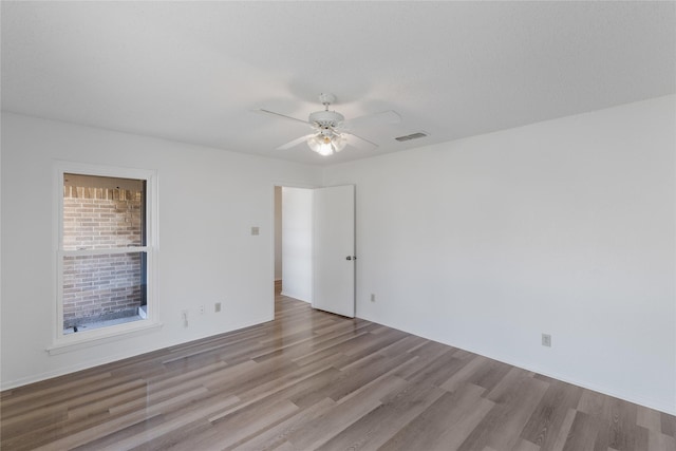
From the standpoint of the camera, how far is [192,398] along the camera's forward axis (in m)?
2.68

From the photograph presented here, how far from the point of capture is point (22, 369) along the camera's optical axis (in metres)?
2.90

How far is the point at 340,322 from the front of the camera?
472 cm

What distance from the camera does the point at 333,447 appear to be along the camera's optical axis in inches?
83.3

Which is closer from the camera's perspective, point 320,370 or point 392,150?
point 320,370

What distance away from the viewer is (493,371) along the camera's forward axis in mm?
3201

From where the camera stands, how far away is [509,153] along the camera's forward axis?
333 centimetres

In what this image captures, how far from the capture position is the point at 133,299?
3.72m

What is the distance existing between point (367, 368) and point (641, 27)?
325 cm

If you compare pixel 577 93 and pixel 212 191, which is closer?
pixel 577 93

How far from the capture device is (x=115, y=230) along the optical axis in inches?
141

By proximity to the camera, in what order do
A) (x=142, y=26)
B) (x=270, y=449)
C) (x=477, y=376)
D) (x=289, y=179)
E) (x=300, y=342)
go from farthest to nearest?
(x=289, y=179) → (x=300, y=342) → (x=477, y=376) → (x=270, y=449) → (x=142, y=26)

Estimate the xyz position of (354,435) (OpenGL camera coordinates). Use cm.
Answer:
(12, -150, -224)

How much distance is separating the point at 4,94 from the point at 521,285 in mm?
4847

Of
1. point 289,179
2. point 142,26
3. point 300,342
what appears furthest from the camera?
point 289,179

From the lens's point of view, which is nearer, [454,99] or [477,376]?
[454,99]

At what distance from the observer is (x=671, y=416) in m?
2.45

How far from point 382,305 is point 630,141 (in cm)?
327

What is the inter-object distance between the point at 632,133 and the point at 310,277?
483cm

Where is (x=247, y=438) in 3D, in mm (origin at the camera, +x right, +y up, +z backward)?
(-630, -1488, -2191)

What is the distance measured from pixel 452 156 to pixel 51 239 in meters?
4.36

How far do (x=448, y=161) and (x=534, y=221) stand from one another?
47.3 inches

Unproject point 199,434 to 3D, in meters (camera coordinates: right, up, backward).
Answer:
(-0.99, -1.49, -2.23)
